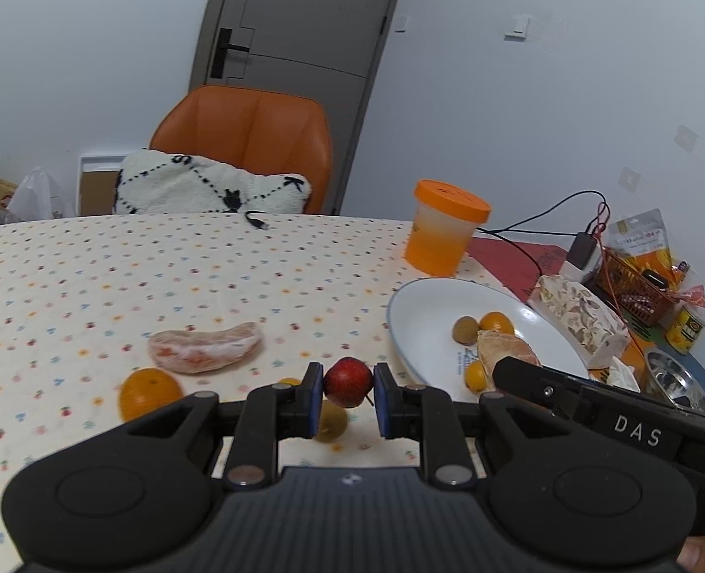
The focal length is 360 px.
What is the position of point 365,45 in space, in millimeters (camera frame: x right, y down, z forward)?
(63, -1184, 1457)

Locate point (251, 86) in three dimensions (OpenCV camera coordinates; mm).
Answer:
(-452, -896, 1362)

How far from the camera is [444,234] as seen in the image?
16.80 inches

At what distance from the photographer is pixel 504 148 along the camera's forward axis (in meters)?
0.992

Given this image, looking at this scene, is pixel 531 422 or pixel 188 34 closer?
pixel 531 422

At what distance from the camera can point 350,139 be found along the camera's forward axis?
1731mm

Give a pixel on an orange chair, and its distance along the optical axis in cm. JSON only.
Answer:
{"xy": [249, 135], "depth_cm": 83.5}

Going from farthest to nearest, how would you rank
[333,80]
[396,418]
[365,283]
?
[333,80], [365,283], [396,418]

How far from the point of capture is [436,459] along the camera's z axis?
0.065 m

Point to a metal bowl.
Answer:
[676,384]

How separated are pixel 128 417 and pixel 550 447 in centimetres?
19.3

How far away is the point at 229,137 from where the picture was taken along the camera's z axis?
0.815m

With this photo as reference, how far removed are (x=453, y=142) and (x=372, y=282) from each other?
100.5 centimetres

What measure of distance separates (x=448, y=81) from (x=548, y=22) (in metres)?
0.488

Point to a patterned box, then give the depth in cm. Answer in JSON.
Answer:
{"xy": [578, 318], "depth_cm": 36.7}

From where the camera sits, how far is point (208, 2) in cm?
103.7

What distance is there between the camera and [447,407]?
91 millimetres

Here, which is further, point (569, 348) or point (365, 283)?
point (365, 283)

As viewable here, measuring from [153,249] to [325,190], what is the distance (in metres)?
0.535

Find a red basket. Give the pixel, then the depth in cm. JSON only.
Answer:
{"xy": [640, 283], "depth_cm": 55.2}

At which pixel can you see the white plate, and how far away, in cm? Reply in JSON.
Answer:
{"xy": [421, 297], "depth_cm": 33.6}

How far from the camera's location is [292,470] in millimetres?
60

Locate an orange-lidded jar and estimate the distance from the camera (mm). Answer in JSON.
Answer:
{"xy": [445, 228], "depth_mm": 422}
